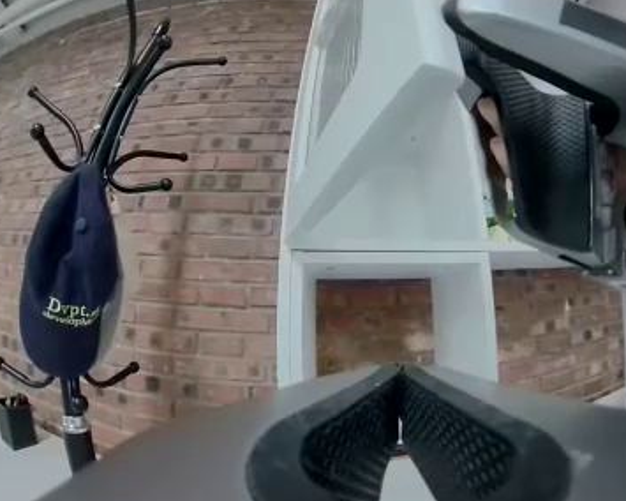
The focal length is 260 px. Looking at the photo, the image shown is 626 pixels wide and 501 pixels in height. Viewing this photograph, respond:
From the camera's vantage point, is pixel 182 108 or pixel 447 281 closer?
pixel 447 281

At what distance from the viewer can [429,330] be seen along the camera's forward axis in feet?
2.005

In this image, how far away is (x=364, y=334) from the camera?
0.628m

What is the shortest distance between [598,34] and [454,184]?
407 millimetres

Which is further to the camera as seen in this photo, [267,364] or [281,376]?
[267,364]

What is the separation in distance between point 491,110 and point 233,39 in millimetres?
1128

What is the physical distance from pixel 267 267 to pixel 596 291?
1.055 meters

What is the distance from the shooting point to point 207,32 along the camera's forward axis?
2.936 feet

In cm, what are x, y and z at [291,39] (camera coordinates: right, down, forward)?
(-12.5, -76.9, 84.8)

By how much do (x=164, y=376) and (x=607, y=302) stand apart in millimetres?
1380

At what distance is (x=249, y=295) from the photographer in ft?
2.213

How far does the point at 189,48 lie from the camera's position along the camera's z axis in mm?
880

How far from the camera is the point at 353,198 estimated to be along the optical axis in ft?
2.046

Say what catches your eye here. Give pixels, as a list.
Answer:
- door [387,119]

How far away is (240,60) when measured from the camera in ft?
2.758

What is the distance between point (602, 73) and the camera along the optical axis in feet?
0.186

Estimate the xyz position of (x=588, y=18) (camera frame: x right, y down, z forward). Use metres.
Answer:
(0.112, -0.105, 0.050)

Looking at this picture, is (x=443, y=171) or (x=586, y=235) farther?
(x=443, y=171)
